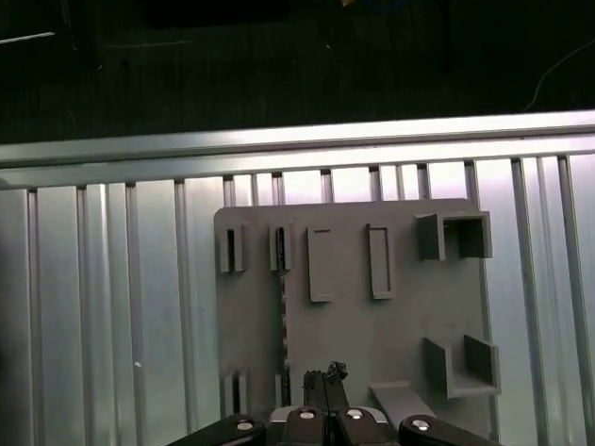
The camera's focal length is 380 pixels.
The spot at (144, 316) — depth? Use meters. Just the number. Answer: 0.293
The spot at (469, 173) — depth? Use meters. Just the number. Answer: 0.310
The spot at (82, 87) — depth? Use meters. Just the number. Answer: 1.102
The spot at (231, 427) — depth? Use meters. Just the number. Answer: 0.112
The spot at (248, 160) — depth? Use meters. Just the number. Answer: 0.303
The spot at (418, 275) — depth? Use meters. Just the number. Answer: 0.293
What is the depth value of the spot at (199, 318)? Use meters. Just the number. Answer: 0.293
